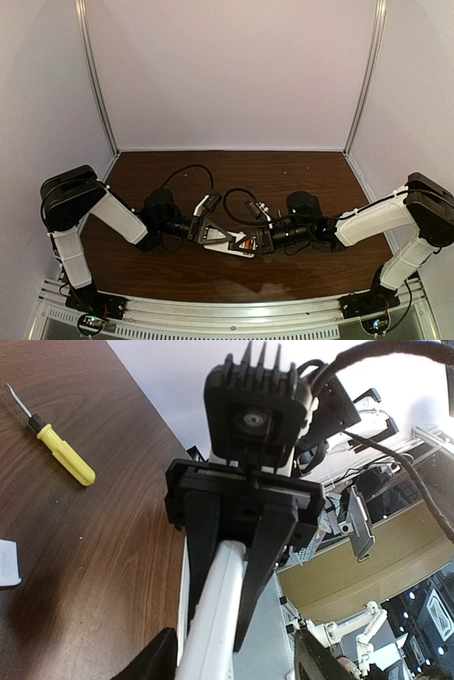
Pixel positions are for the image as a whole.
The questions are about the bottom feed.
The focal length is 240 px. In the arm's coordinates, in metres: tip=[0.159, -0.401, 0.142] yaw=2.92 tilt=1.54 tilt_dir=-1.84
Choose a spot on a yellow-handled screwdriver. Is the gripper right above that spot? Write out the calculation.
Yellow-handled screwdriver: pixel (65, 453)
Spot straight below the gripper: (77, 670)
Error right in the picture ≈ -0.137 m
Error up in the picture ≈ 0.141 m
Picture right, in the arm's axes = (cos(yaw), sin(yaw)) = (cos(2.92), sin(2.92)) = (-0.976, 0.220)
Picture up, in the arm's axes = (-sin(yaw), cos(yaw)) = (-0.220, -0.976)
Move = error right × picture right + error up × picture up = -0.137 × (-0.976, 0.220) + 0.141 × (-0.220, -0.976) = (0.103, -0.168) m
New position = tip + move = (0.159, -0.401) + (0.103, -0.168) = (0.262, -0.569) m
Distance to move = √(0.103² + (-0.168)²) = 0.197 m
Lined up (within 0.02 m)? 0.197 ≥ 0.02, so no
